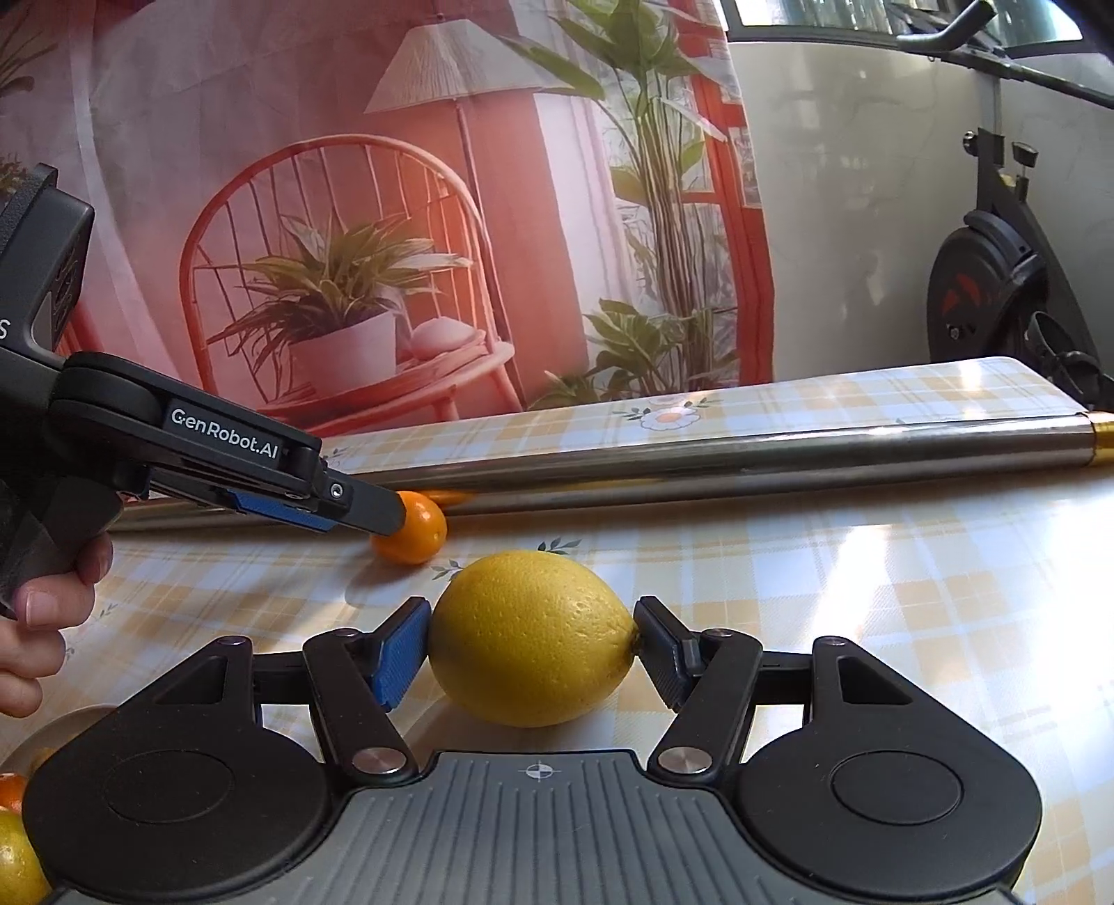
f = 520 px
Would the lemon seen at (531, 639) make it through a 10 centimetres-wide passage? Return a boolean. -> True
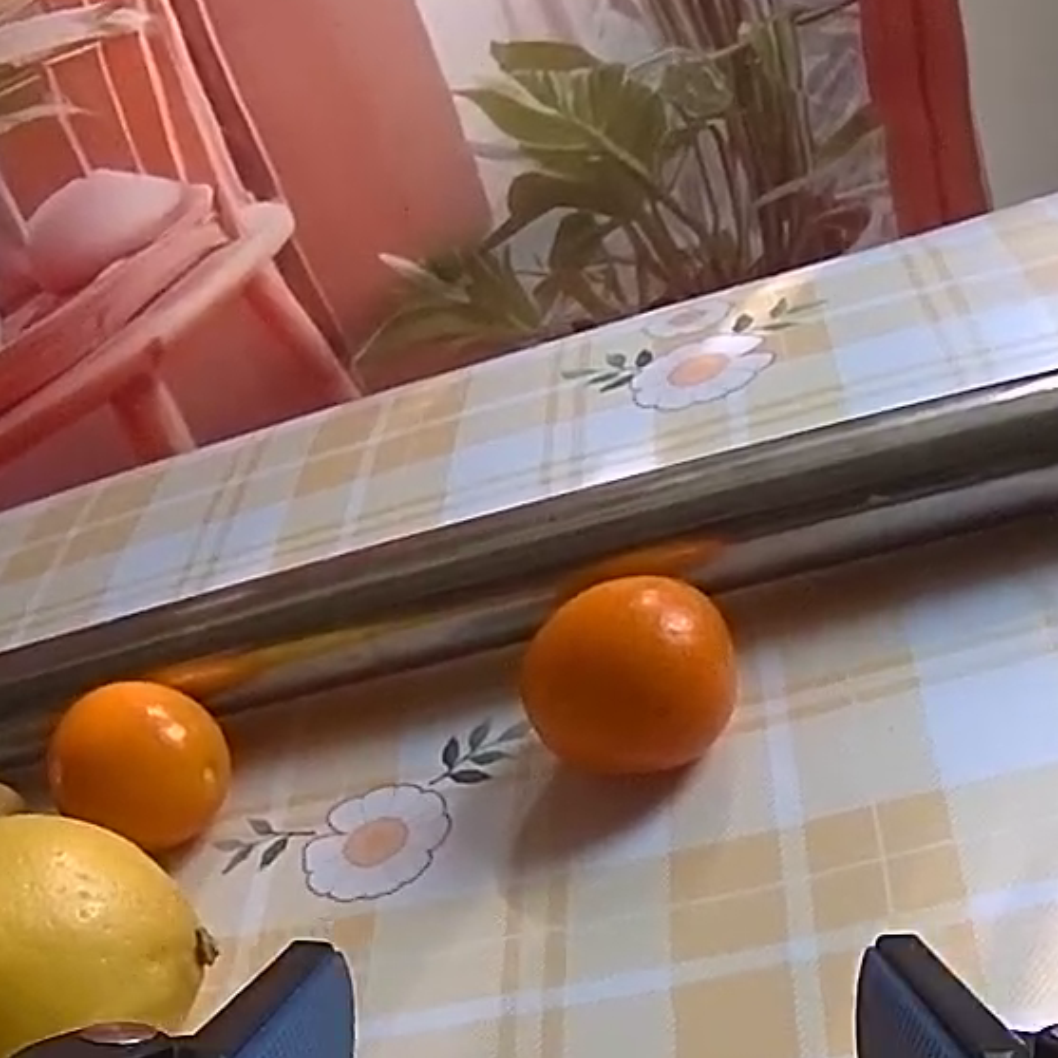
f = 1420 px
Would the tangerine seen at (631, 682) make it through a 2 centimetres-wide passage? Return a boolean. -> False
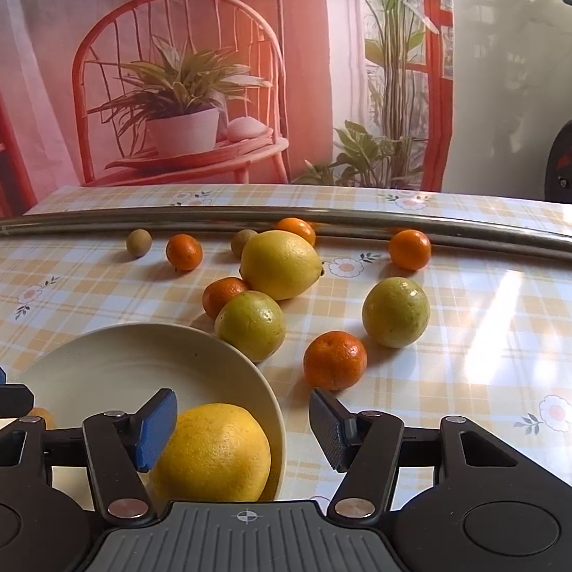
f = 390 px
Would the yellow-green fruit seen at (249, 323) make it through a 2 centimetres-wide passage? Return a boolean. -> False
